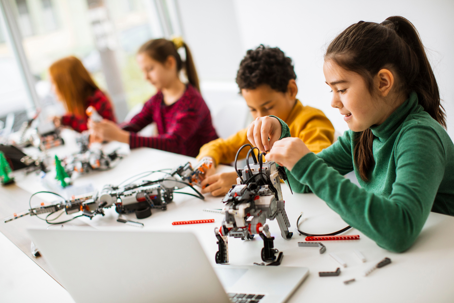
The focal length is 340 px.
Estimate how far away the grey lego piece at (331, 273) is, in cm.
74.1
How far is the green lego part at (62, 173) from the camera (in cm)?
160.1
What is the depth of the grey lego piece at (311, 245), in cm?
85.2
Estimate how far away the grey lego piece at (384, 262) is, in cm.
74.3
